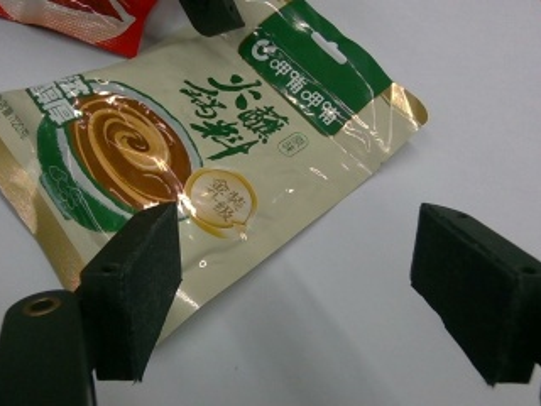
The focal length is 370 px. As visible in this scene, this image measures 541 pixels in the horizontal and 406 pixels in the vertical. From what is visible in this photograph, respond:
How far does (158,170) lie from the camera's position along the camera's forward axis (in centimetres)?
13.8

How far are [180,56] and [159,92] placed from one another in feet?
0.106

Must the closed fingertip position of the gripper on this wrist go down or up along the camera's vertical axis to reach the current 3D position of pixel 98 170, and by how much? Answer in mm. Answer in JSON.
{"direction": "up", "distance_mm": 18}

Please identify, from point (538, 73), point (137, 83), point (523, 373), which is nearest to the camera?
point (523, 373)

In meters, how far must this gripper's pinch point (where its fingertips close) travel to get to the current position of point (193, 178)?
0.049

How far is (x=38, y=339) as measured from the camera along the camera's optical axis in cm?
5.5

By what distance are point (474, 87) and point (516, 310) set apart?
216 millimetres

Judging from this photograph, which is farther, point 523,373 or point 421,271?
point 421,271

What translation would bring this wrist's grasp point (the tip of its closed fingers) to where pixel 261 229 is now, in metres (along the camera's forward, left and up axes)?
(0.033, 0.011, -0.004)

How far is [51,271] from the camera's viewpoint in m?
0.125

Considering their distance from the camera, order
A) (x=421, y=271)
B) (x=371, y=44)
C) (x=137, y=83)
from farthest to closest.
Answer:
1. (x=371, y=44)
2. (x=137, y=83)
3. (x=421, y=271)

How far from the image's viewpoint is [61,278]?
0.405 ft

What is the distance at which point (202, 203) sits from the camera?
13.8cm

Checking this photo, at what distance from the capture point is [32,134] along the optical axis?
0.135 metres

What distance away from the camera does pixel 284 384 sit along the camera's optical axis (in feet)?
0.402

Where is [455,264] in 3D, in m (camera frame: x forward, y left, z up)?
(0.081, -0.040, -0.013)

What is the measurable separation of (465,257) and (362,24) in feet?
0.719

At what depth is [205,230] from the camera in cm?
13.4

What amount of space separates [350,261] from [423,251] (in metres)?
0.062

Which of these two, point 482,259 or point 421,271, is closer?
point 482,259

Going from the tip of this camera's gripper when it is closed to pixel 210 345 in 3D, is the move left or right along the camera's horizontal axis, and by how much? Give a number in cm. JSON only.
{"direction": "left", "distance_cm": 2.7}

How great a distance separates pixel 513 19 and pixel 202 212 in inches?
12.56

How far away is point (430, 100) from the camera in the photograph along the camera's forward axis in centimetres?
22.2

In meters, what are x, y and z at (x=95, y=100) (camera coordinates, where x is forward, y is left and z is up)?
(0.143, 0.069, 0.040)

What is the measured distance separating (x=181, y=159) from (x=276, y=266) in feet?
0.183

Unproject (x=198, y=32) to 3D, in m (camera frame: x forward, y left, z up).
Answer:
(0.197, 0.039, 0.092)

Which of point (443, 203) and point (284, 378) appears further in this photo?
point (443, 203)
